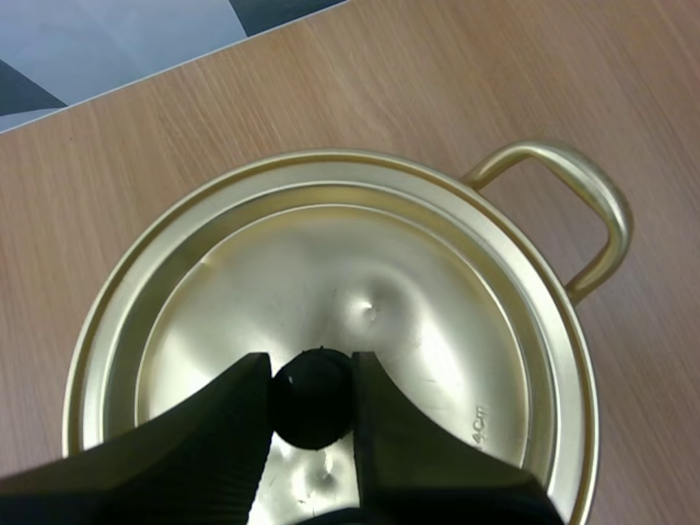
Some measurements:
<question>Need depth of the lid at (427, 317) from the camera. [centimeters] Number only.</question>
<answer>14.2</answer>
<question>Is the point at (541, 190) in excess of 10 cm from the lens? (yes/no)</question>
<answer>yes</answer>
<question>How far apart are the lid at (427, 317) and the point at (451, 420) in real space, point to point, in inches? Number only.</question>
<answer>1.3</answer>
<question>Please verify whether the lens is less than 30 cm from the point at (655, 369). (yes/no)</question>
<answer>yes</answer>
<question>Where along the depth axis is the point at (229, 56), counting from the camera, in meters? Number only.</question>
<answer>0.244</answer>
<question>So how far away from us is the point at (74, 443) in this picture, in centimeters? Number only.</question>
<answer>14.0</answer>
